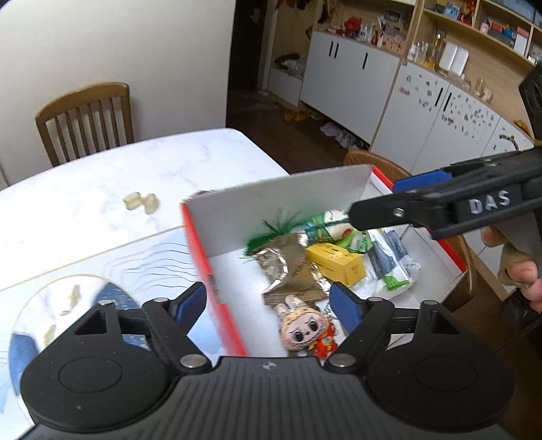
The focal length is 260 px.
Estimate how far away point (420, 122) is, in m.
1.442
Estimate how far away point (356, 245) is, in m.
0.319
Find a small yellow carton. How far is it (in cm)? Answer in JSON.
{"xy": [337, 265], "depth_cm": 28.8}
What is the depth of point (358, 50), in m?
1.603
